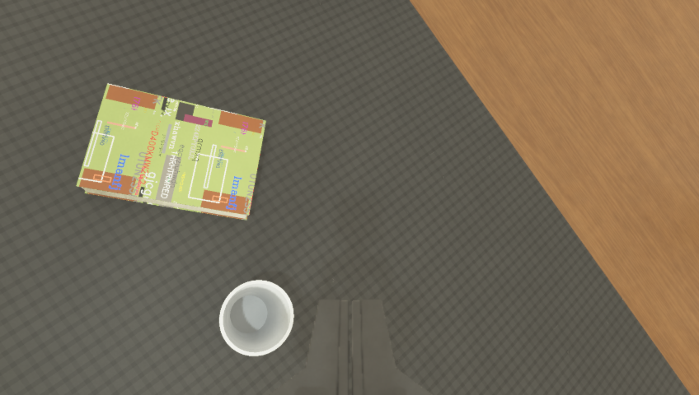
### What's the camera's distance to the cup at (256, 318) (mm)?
460 mm

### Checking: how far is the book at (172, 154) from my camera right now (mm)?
447 mm

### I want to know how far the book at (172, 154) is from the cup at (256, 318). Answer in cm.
20.2 cm

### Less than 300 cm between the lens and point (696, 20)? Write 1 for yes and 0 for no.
1

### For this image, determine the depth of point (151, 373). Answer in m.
0.420 m

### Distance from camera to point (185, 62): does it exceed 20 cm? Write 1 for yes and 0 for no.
1

